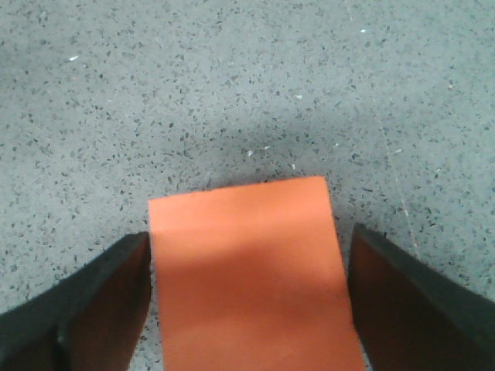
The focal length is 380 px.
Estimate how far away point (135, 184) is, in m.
0.184
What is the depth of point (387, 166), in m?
0.195
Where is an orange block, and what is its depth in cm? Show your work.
Pixel: (253, 297)
Edge pixels: (158, 293), (344, 273)
Apparent size = √((344 − 158)² + (293 − 273)²) = 187 px
Real size ≈ 5.7 cm
Distance = focal length × real size / apparent size = 380 × 5.7 / 187 = 11.6 cm
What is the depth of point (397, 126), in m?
0.202
